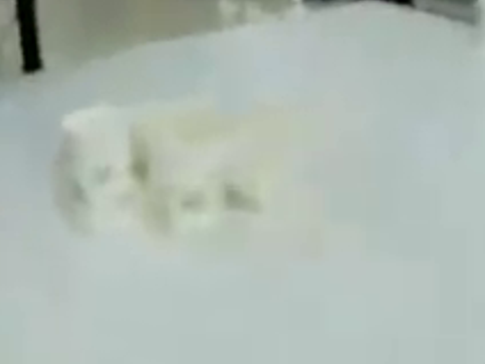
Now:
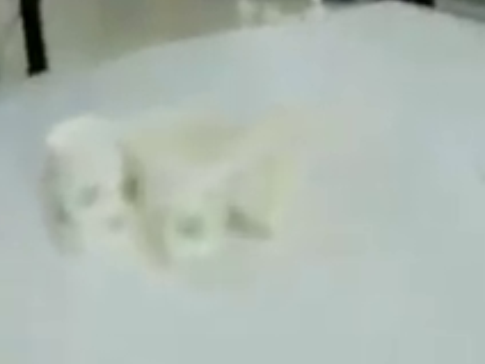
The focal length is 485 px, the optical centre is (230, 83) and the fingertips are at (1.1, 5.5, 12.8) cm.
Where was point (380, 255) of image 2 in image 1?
[366, 238]
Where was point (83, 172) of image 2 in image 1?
[96, 154]
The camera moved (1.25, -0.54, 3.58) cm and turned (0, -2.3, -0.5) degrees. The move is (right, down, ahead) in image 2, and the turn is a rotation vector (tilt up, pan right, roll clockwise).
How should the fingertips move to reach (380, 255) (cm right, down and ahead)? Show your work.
Same point in image 1: (366, 238)
Lens distortion: too large to triangulate
Depth by eye ≈ 34.2 cm
Right of the camera ≈ 11.5 cm
Down from the camera ≈ 13.1 cm
From the fingertips = (right, down, depth) − fingertips = (11.5, 13.1, 34.2) − (1.1, 5.5, 12.8) = (10.4, 7.6, 21.4) cm
Between the fingers? no
